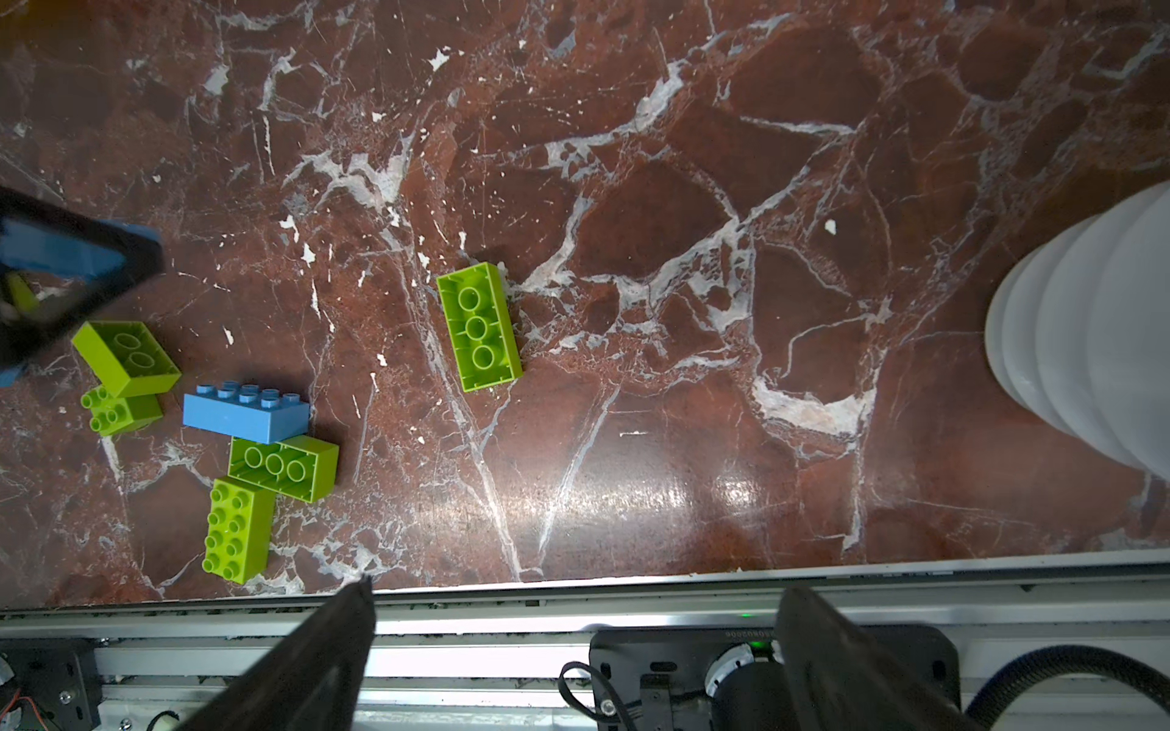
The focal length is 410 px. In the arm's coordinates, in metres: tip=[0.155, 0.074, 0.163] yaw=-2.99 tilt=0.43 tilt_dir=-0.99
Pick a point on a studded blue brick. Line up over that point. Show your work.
Studded blue brick: at (233, 409)
Where the gripper would land: (613, 434)
Offset right in the picture ≈ -0.232 m
Offset up in the picture ≈ 0.012 m
Picture right, in the arm's axes = (cos(yaw), sin(yaw)) = (cos(-2.99), sin(-2.99)) = (-0.989, -0.151)
Picture up, in the arm's axes = (-sin(yaw), cos(yaw)) = (0.151, -0.989)
Move = offset right × picture right + offset up × picture up = -0.232 × (-0.989, -0.151) + 0.012 × (0.151, -0.989) = (0.231, 0.023) m
Target = tip + move = (0.155, 0.074) + (0.231, 0.023) = (0.386, 0.097) m
Distance to move = √(0.231² + 0.023²) = 0.232 m
Lined up before the move (within 0.02 m)? 0.232 ≥ 0.02, so no
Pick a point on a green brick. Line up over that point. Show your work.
Green brick: at (473, 300)
Where the gripper would land: (613, 434)
Offset right in the picture ≈ -0.083 m
Offset up in the picture ≈ 0.074 m
Picture right, in the arm's axes = (cos(yaw), sin(yaw)) = (cos(-2.99), sin(-2.99)) = (-0.989, -0.151)
Picture up, in the arm's axes = (-sin(yaw), cos(yaw)) = (0.151, -0.989)
Move = offset right × picture right + offset up × picture up = -0.083 × (-0.989, -0.151) + 0.074 × (0.151, -0.989) = (0.093, -0.061) m
Target = tip + move = (0.155, 0.074) + (0.093, -0.061) = (0.248, 0.013) m
Distance to move = √(0.093² + (-0.061)²) = 0.111 m
Lined up before the move (within 0.02 m)? 0.111 ≥ 0.02, so no
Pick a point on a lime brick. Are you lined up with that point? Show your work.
Lime brick: at (241, 504)
Where the gripper would land: (613, 434)
Offset right in the picture ≈ -0.242 m
Offset up in the picture ≈ -0.049 m
Picture right, in the arm's axes = (cos(yaw), sin(yaw)) = (cos(-2.99), sin(-2.99)) = (-0.989, -0.151)
Picture up, in the arm's axes = (-sin(yaw), cos(yaw)) = (0.151, -0.989)
Move = offset right × picture right + offset up × picture up = -0.242 × (-0.989, -0.151) + (-0.049) × (0.151, -0.989) = (0.232, 0.085) m
Target = tip + move = (0.155, 0.074) + (0.232, 0.085) = (0.387, 0.159) m
Distance to move = √(0.232² + 0.085²) = 0.247 m
Lined up (within 0.02 m)? 0.247 ≥ 0.02, so no
